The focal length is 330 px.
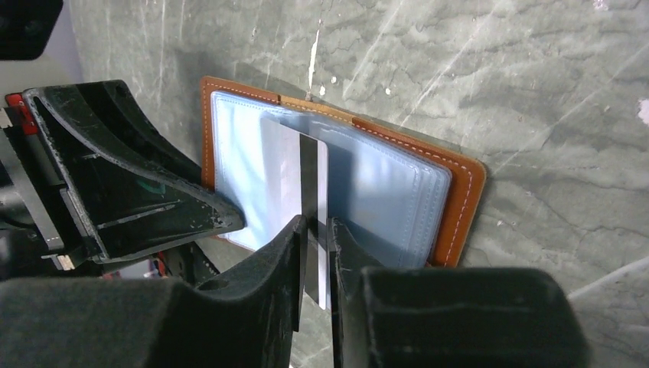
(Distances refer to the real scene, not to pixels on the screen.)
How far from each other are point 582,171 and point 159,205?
7.86 inches

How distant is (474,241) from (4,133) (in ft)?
0.722

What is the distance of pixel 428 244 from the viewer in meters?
0.122

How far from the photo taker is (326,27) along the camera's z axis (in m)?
0.140

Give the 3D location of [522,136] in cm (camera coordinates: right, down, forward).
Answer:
(5.7, -1.3, 9.7)

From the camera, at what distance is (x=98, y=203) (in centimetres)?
18.5

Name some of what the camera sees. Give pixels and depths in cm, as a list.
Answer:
- white credit card (288,165): 15.9 cm

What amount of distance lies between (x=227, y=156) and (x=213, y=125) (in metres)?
0.019

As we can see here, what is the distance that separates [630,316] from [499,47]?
0.082 meters

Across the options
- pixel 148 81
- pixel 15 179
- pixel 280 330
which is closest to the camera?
pixel 280 330

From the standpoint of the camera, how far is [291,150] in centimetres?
15.4

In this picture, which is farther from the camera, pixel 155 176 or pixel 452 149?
pixel 155 176

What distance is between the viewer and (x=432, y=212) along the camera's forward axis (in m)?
0.117

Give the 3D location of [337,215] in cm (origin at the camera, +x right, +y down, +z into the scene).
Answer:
(0.3, 1.5, 14.9)

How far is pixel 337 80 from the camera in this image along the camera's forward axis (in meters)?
0.142

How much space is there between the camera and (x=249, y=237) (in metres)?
0.204

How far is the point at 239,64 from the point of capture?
0.193 metres

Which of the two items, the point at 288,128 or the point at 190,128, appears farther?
the point at 190,128
